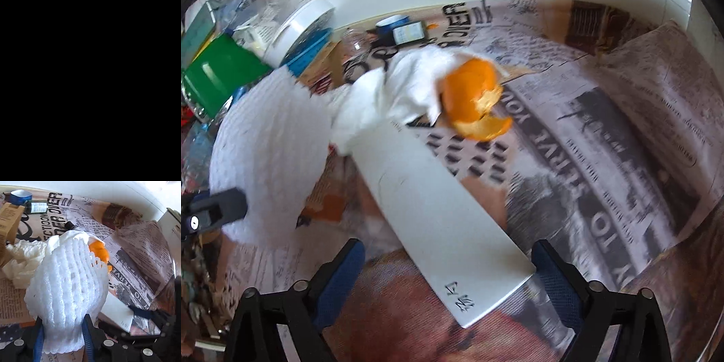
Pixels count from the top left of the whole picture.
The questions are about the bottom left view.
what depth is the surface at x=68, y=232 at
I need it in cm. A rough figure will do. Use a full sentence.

The z-distance from the camera to the surface at x=68, y=232 is 22cm.

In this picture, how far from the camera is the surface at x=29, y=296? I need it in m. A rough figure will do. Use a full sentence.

Along the camera's viewing axis, the surface at x=29, y=296 is 0.11m out.

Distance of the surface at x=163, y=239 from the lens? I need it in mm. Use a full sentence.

The surface at x=163, y=239 has a depth from the camera of 382mm.

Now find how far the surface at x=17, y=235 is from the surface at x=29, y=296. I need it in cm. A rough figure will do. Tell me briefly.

Straight-line distance, the surface at x=29, y=296 to the surface at x=17, y=235: 17cm.

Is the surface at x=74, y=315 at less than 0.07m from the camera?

No

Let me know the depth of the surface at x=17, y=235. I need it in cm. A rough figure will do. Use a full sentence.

The surface at x=17, y=235 lies at roughly 22cm from the camera.

